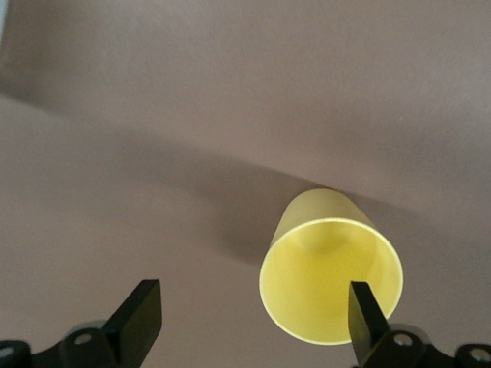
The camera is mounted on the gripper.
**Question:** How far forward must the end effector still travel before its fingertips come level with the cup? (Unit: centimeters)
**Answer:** 10.8 centimetres.

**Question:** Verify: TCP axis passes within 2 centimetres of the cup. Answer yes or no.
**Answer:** No.

